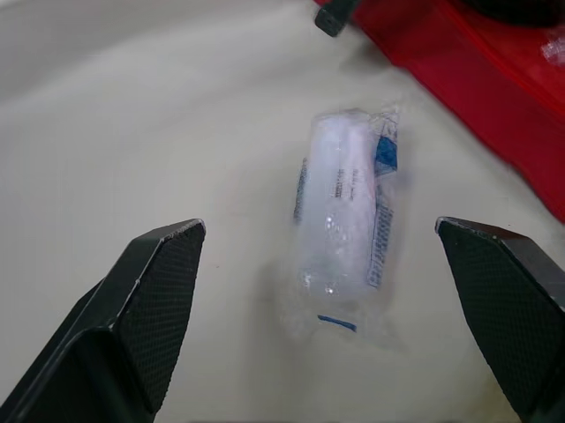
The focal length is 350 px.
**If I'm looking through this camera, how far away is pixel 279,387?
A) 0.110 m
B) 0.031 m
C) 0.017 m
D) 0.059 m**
A

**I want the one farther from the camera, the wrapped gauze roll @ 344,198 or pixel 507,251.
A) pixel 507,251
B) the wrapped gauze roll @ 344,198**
B

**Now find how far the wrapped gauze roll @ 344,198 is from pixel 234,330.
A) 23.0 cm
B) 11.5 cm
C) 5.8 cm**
C

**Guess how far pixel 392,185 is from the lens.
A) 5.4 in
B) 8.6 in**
A

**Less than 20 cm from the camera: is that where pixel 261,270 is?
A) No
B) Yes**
B

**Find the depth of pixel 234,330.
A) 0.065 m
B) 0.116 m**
B

